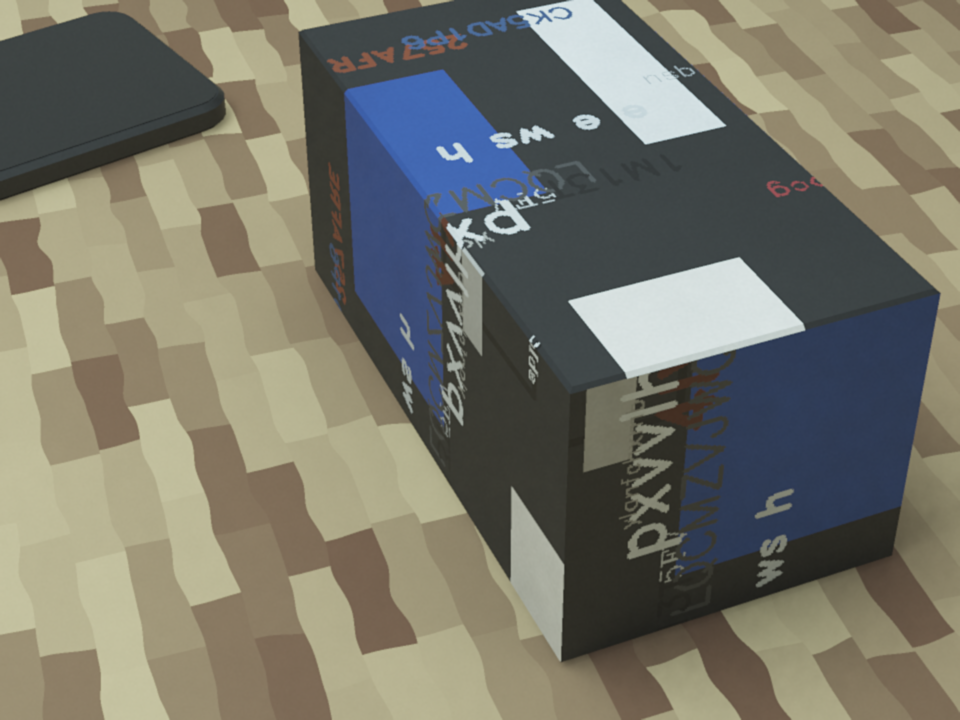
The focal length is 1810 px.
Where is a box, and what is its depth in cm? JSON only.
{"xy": [611, 310], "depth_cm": 31.4}
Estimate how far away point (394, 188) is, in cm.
36.1
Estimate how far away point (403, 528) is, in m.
0.366
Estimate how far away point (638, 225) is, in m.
0.336
